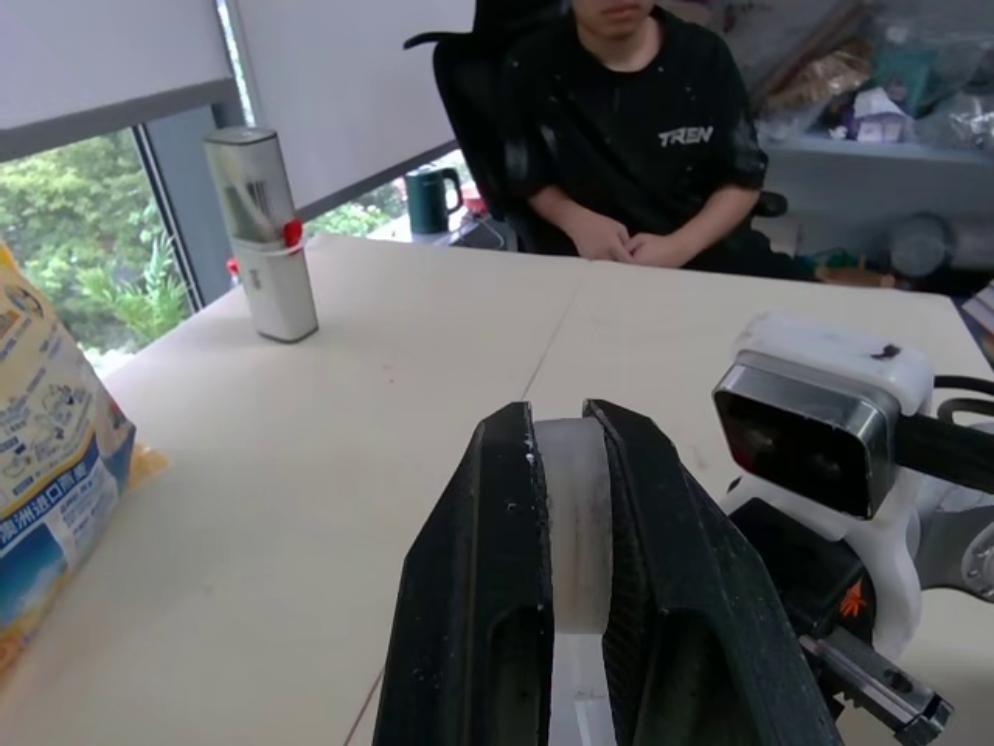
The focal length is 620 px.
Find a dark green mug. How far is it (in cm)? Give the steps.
Pixel: (429, 210)
Endpoints: (431, 172), (439, 232)
Size in the image = sqrt((439 - 431)^2 + (232 - 172)^2) = 61 px
Physical size ≈ 13.8 cm
Distance from the camera = focal length * physical size / size in the image = 620 * 13.8 / 61 = 140.3 cm
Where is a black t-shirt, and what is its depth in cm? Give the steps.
Pixel: (643, 143)
Endpoints: (505, 130), (749, 117)
Size in the image = sqrt((749 - 505)^2 + (130 - 117)^2) = 244 px
Physical size ≈ 40.9 cm
Distance from the camera = focal length * physical size / size in the image = 620 * 40.9 / 244 = 103.9 cm
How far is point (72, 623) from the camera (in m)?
0.33
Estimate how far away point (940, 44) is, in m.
1.23
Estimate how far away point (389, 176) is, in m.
1.18
